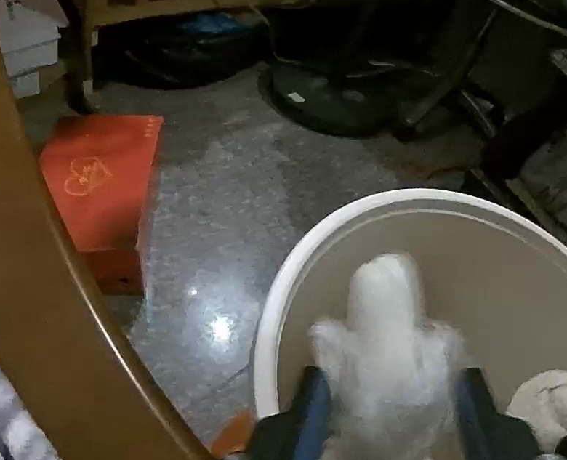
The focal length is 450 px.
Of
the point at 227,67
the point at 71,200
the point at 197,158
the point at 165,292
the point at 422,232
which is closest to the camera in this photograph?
the point at 422,232

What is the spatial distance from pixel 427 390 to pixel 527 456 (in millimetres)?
41

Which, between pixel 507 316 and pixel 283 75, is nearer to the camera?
pixel 507 316

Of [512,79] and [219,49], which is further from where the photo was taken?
[512,79]

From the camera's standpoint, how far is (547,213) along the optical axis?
817 millimetres

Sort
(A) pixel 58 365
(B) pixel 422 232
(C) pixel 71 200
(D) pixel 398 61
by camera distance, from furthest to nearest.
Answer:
(D) pixel 398 61
(C) pixel 71 200
(B) pixel 422 232
(A) pixel 58 365

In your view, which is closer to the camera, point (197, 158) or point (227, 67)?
point (197, 158)

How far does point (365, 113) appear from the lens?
1.081 m

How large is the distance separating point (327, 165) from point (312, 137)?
0.093 m

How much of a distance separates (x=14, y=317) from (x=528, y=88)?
1283 millimetres

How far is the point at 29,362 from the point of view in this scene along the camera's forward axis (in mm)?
164

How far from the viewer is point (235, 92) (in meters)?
1.082

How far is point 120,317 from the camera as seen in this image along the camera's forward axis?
67.3 cm

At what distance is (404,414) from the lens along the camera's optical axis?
0.110 metres

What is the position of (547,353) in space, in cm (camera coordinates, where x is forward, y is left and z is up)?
(29.7, -20.4, -9.6)

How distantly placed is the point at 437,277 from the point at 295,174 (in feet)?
2.119

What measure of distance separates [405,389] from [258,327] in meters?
0.097

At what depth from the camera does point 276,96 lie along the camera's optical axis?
1.072 meters

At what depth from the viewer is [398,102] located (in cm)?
115.0

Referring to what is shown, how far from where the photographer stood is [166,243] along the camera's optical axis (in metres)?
0.776

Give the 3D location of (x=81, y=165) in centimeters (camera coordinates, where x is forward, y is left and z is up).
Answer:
(69.3, 34.2, 11.1)

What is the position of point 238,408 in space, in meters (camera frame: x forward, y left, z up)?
(0.627, 0.076, -0.259)

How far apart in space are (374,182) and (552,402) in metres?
0.863
